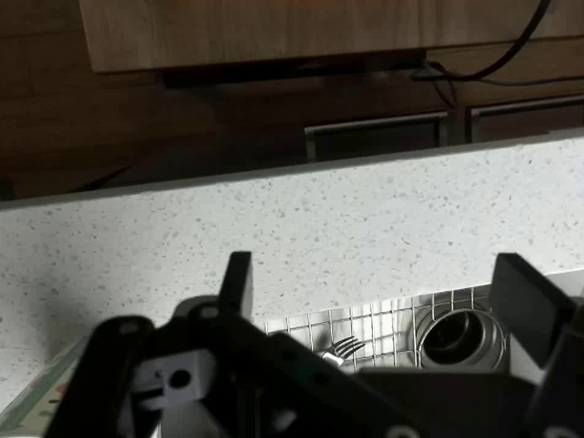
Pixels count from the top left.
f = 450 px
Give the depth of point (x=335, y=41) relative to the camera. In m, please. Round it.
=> 0.40
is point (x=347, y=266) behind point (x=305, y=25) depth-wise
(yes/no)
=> no
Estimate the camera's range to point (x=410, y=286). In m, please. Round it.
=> 0.32
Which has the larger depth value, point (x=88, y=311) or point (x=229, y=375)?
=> point (x=88, y=311)
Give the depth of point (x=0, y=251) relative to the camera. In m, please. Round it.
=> 0.27
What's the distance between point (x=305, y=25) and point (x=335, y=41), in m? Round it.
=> 0.03
